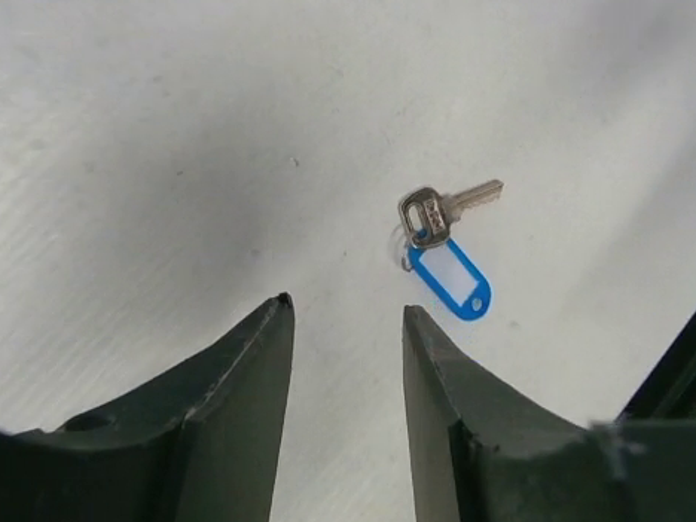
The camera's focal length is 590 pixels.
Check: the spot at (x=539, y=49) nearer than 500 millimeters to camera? Yes.
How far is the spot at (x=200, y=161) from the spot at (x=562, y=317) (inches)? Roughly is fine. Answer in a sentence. The actual distance between the spot at (x=200, y=161) and the spot at (x=562, y=317) is close to 7 inches.
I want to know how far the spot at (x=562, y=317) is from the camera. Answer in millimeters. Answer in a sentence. From the viewpoint of this photo, the spot at (x=562, y=317) is 287 millimeters away.
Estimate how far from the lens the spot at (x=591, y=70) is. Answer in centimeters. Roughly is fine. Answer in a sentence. The spot at (x=591, y=70) lies at roughly 27 centimeters from the camera.
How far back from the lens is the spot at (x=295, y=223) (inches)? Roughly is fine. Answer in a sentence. The camera sees the spot at (x=295, y=223) at a depth of 9 inches.
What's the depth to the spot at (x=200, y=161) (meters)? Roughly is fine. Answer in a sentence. The estimated depth of the spot at (x=200, y=161) from the camera is 0.21 meters.
